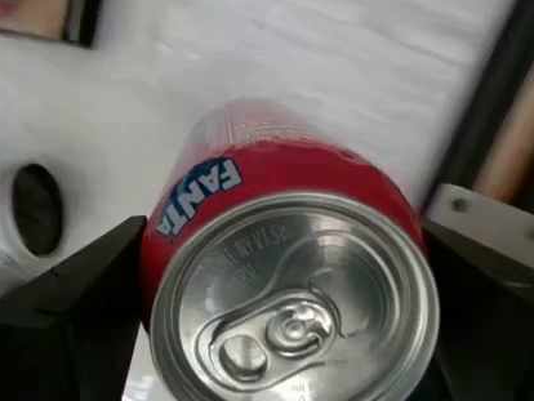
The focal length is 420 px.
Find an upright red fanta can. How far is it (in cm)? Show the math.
Location: (286, 284)
Opposite edges: (142, 258), (425, 258)
Size in pixels = 425 - 142 = 283 px
Actual size ~ 5.4 cm
Distance from the camera = focal length * actual size / size in pixels = 420 * 5.4 / 283 = 8.0 cm
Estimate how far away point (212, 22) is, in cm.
24.1
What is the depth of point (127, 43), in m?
0.243
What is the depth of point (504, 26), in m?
0.243
